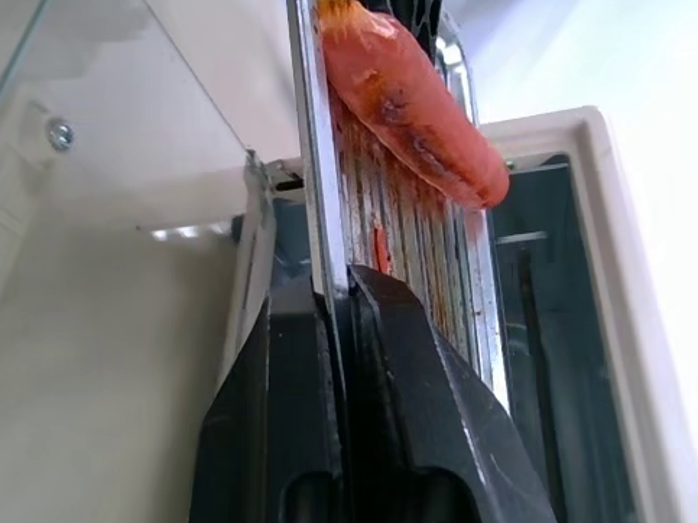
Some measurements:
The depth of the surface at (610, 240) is 0.218 m.
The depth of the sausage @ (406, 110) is 0.119 m.
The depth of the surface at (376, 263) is 0.127 m.
